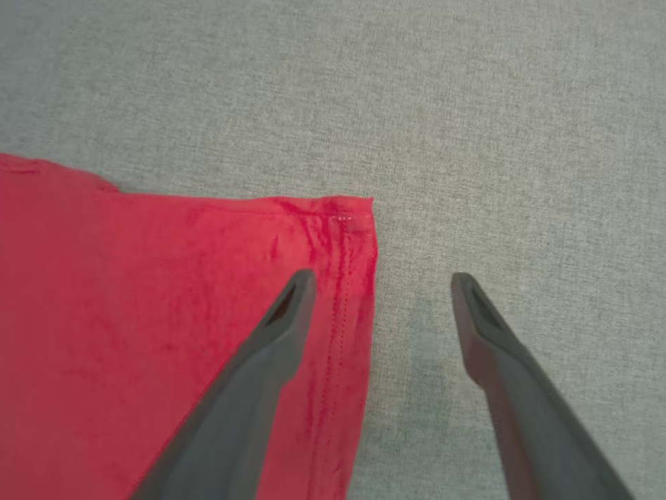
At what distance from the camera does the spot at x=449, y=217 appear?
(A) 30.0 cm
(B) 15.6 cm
B
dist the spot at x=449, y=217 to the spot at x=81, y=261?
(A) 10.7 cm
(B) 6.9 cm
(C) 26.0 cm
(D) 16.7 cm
D
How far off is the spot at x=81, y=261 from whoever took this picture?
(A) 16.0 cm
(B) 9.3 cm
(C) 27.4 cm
A
